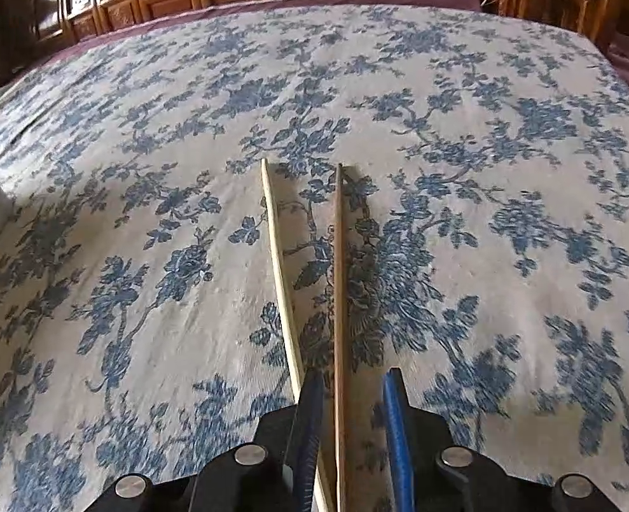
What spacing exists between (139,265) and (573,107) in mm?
332

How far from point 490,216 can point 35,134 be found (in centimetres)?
48.2

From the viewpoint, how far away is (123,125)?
0.315 metres

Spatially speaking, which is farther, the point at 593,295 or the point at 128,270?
the point at 128,270

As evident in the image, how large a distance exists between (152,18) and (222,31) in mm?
1011

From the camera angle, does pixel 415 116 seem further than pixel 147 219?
Yes

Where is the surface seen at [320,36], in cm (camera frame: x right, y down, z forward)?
(0.1, -24.0, 38.1)

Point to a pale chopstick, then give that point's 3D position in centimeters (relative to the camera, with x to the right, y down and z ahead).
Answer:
[278,271], at (-1.6, 0.7, 17.8)

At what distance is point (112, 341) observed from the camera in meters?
0.170

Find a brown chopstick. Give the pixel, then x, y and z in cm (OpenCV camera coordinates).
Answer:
[338, 313], at (1.0, 2.3, 15.9)

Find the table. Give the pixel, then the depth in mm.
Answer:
(610, 238), 167 mm

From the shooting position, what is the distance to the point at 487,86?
0.901 feet

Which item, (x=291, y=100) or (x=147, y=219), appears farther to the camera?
(x=291, y=100)

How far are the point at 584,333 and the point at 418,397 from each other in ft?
0.263

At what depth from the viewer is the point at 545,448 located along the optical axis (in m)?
0.112

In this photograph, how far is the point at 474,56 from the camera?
0.319 m

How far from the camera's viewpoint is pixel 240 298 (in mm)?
175

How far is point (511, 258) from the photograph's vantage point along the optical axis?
168mm

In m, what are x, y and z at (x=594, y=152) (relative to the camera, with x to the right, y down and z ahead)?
(0.191, -0.076, 0.214)

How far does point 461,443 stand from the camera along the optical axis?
0.395 feet
